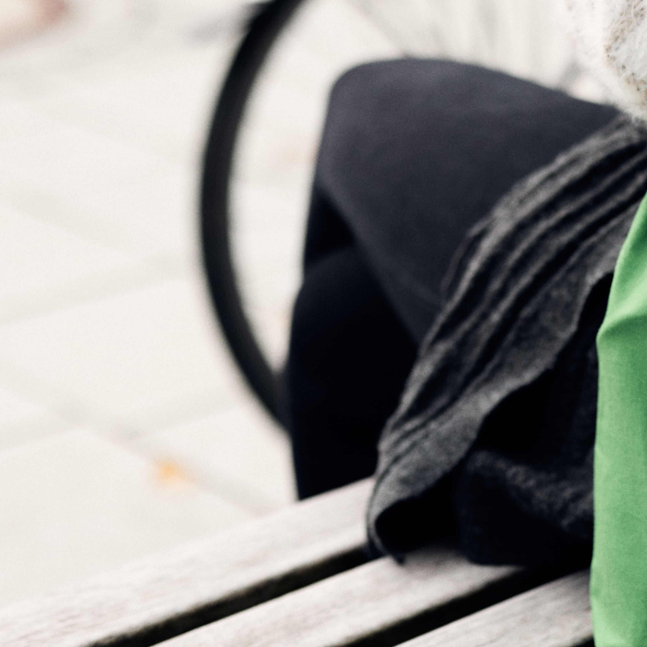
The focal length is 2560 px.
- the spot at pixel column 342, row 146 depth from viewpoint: 183.6 cm
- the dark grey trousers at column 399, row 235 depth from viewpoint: 175.9 cm
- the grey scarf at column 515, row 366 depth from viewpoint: 158.9 cm
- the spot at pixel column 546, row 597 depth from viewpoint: 158.0 cm
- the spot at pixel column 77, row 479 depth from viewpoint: 236.8 cm
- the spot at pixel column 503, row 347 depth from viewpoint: 160.0 cm
